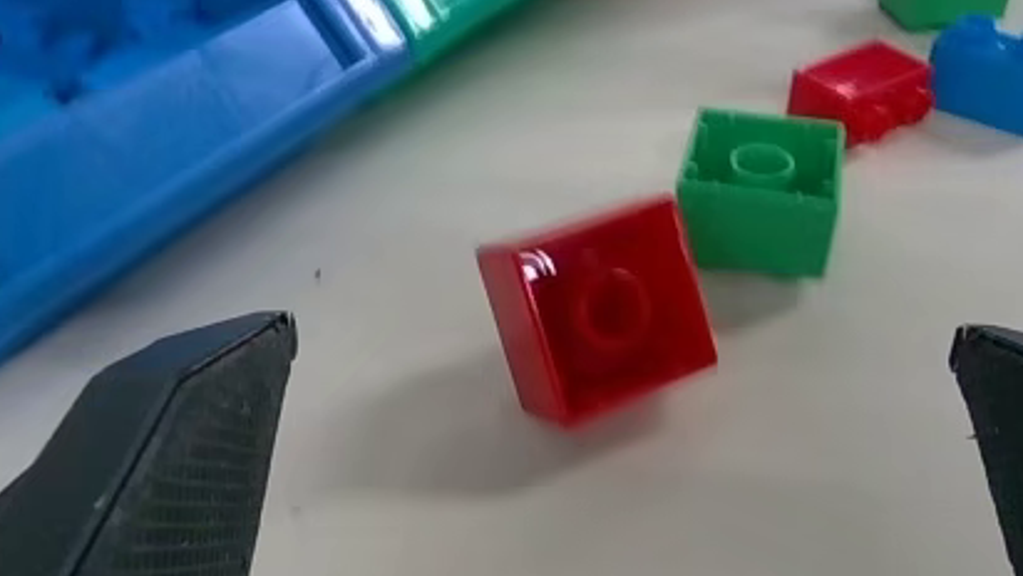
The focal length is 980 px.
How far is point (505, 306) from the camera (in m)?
0.173
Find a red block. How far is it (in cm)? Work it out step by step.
Pixel: (599, 314)
Opposite edges: (502, 342), (696, 288)
Size in pixels = √((696 − 502)² + (342 − 288)²) = 201 px
True size ≈ 3.6 cm
Depth = focal length × true size / size in pixels = 980 × 3.6 / 201 = 17.6 cm
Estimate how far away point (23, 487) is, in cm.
6.6
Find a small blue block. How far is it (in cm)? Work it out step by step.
Pixel: (996, 78)
Opposite edges: (979, 122), (1008, 35)
Size in pixels = √((1008 − 979)² + (122 − 35)²) = 92 px
True size ≈ 2.3 cm
Depth = focal length × true size / size in pixels = 980 × 2.3 / 92 = 24.5 cm
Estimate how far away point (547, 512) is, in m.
0.168
